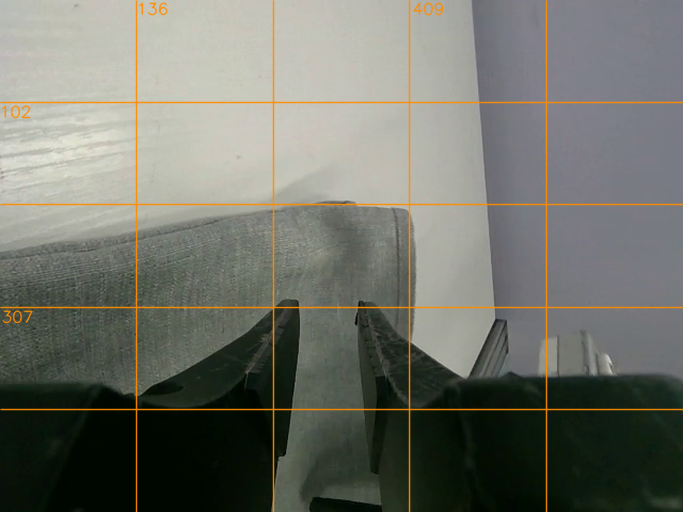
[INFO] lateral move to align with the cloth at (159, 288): left 2.7 inches
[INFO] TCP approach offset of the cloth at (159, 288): 0.6 inches
